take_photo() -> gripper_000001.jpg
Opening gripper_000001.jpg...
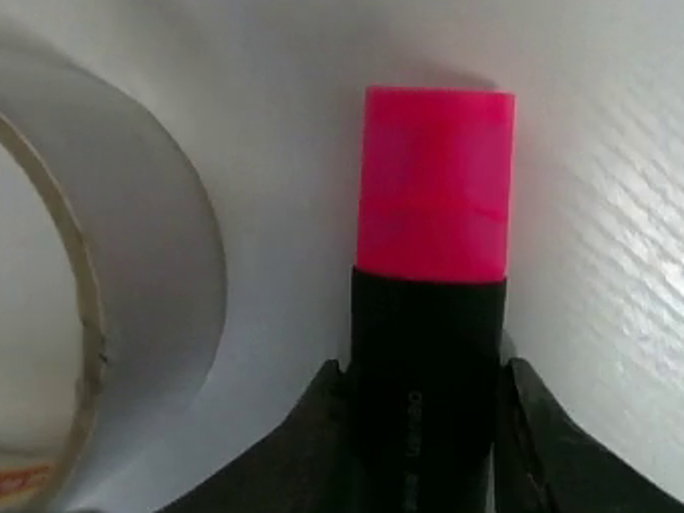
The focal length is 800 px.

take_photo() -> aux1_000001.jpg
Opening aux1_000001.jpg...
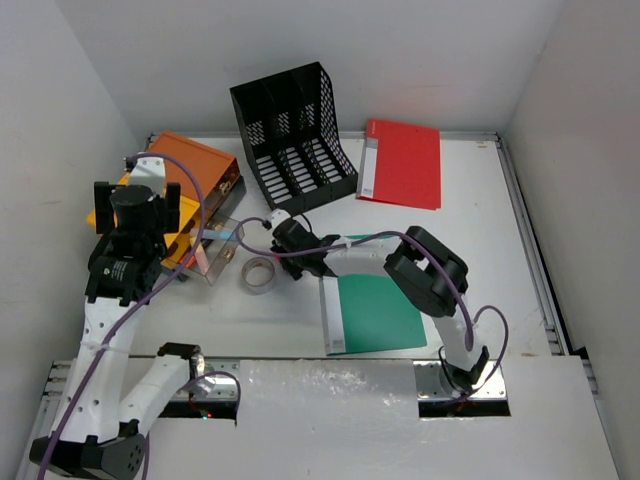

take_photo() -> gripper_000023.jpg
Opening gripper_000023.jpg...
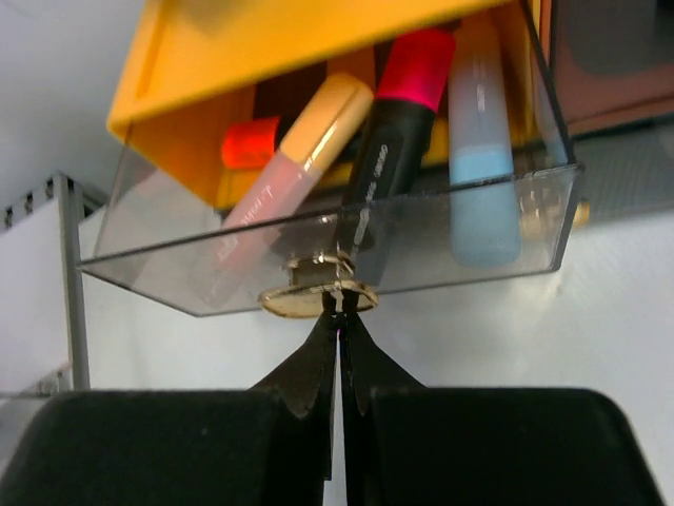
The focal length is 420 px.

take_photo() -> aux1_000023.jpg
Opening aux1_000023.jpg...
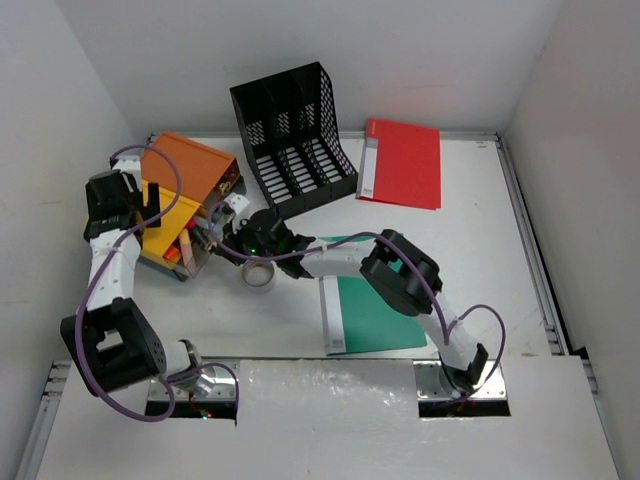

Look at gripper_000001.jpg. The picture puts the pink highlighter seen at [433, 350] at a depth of 130 millimeters.
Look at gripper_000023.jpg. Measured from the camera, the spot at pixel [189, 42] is 172 millimeters away.
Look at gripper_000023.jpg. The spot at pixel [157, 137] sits 183 millimeters from the camera.
